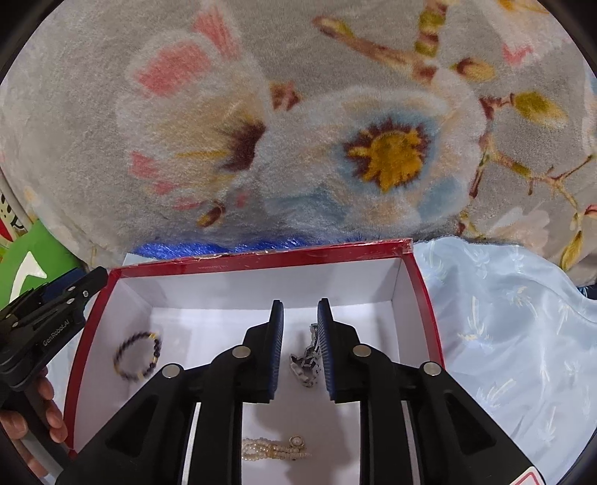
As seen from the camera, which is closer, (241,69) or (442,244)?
(241,69)

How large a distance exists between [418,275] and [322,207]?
122 mm

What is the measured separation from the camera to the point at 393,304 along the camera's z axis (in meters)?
0.209

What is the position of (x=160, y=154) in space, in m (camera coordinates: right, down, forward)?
(-0.131, -0.091, 0.176)

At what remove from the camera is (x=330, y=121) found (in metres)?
0.151

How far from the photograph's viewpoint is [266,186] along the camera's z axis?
0.690 feet

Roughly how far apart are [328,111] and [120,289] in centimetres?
30.0

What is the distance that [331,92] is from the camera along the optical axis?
13.2cm

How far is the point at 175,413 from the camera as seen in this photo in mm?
49

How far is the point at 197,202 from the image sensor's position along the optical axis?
0.751 feet

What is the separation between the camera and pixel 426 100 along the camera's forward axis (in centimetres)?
11.8

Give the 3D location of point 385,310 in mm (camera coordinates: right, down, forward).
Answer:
(84, 59, 212)

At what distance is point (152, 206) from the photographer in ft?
0.782

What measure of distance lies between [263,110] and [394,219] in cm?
16.1

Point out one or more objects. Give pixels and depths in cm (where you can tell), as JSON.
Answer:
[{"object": "pearl bracelet", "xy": [274, 450]}, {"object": "box", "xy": [261, 257], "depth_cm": 18.2}, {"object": "metal bracelet", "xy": [307, 364]}]

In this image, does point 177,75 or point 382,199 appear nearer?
point 177,75

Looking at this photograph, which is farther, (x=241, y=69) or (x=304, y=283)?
(x=304, y=283)

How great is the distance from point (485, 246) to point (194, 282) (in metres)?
0.344
